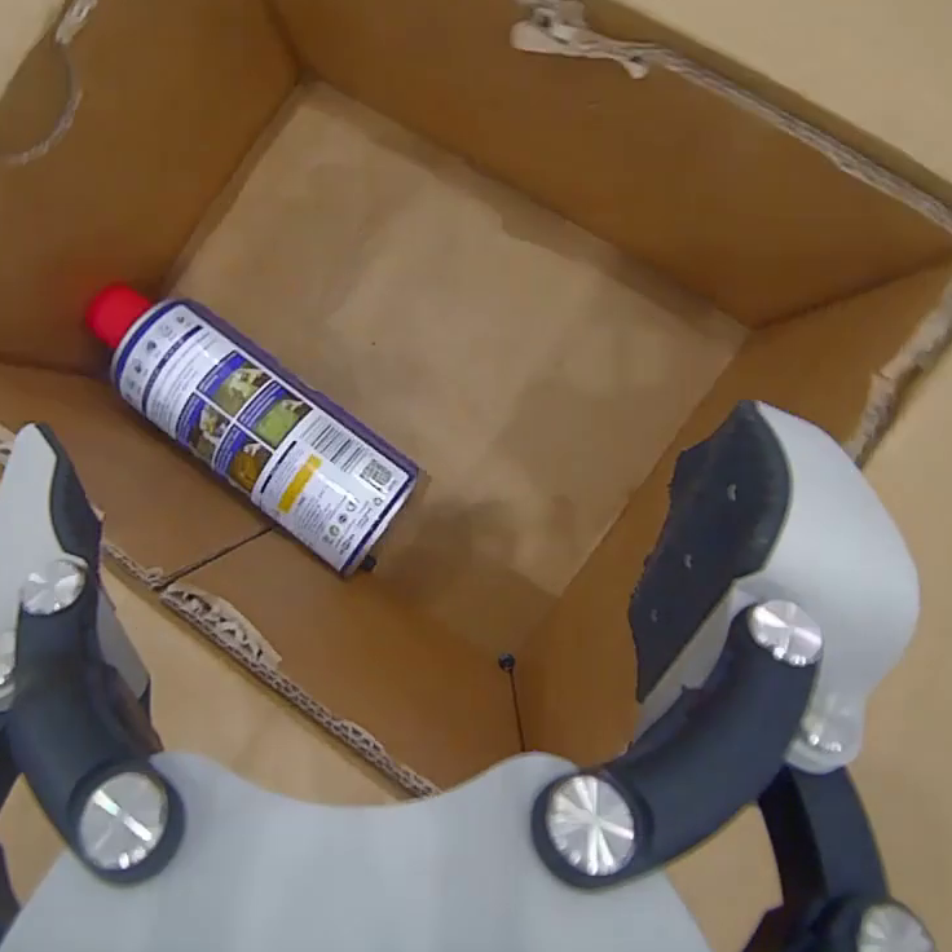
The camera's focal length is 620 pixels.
Edge to edge, the spray can spans 6.0 cm.
In this image, the depth of the spray can is roughly 28.9 cm.
The segment joining the box at (612, 164) and the spray can at (259, 428) has a length of 19.4 cm.
